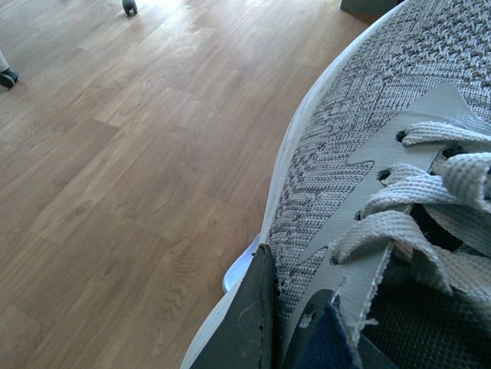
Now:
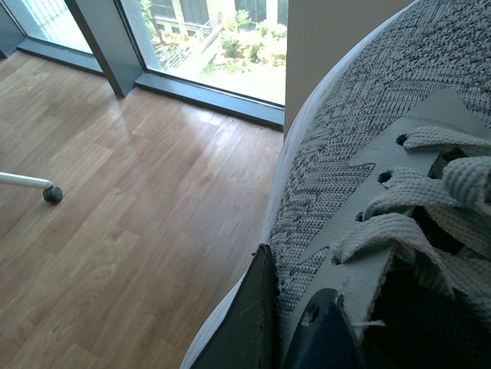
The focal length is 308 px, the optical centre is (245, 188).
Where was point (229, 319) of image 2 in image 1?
on the gripper
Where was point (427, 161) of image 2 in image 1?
moved
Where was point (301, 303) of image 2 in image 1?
on the gripper
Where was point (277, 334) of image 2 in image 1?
on the gripper
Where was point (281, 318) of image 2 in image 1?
on the gripper
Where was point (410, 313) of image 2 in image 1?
on the gripper
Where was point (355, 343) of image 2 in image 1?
on the gripper
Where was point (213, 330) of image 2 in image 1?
on the gripper
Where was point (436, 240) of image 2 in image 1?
on the gripper
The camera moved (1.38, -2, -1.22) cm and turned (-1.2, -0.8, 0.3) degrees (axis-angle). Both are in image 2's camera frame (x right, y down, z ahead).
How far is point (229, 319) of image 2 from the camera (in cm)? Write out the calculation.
In image 1: it moves with the camera, so can't triangulate
Depth ≈ 6.7 cm
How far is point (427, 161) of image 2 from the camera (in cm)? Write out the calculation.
In image 1: it moved, so can't triangulate
Depth ≈ 8.2 cm
